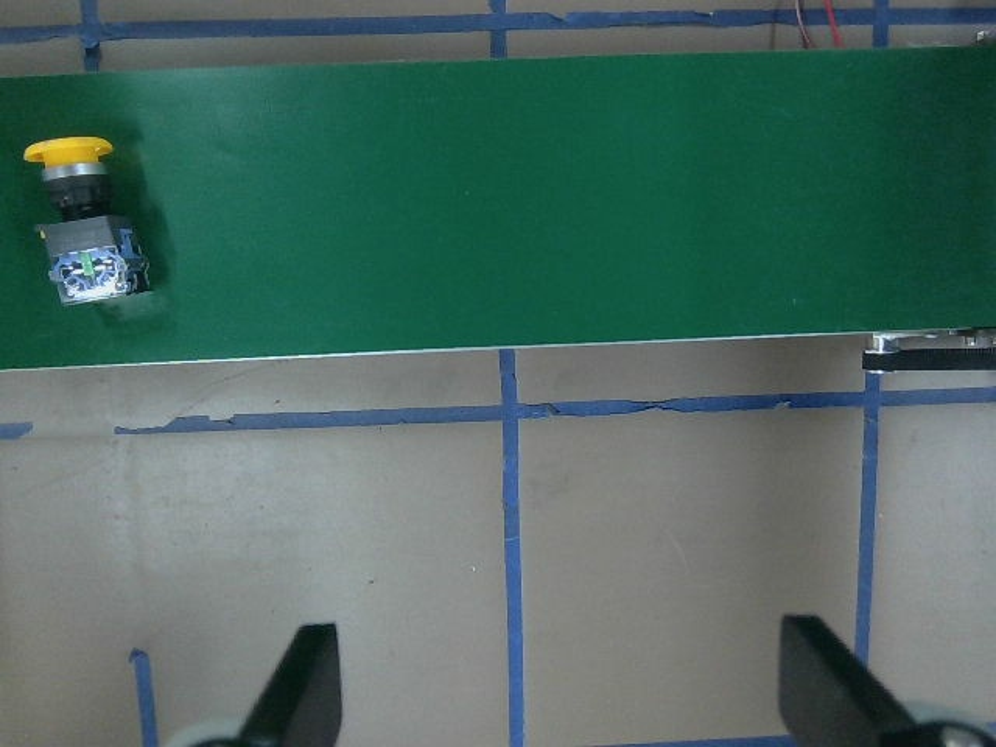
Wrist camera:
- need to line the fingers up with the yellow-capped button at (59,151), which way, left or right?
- left
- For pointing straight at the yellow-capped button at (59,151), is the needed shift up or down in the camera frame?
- up
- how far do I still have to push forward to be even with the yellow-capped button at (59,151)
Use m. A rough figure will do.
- 0.21 m
